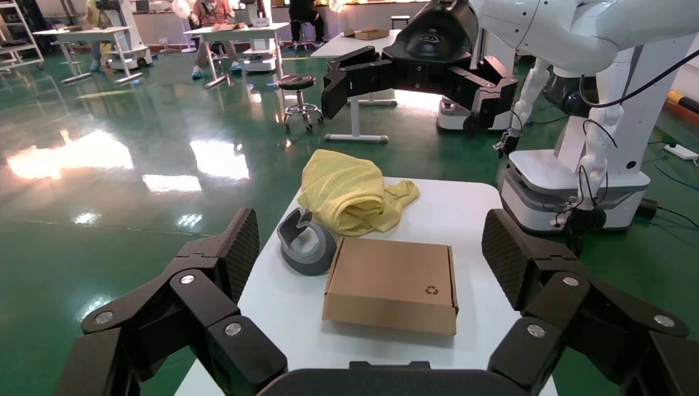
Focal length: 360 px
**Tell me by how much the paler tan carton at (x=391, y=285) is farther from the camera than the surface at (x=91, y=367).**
51.5 cm

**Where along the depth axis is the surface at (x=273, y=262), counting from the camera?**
73.5 cm

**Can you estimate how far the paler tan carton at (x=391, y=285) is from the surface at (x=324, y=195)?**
26.6 cm

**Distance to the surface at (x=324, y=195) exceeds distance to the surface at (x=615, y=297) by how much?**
67.3 cm

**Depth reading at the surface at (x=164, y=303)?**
10.6 cm

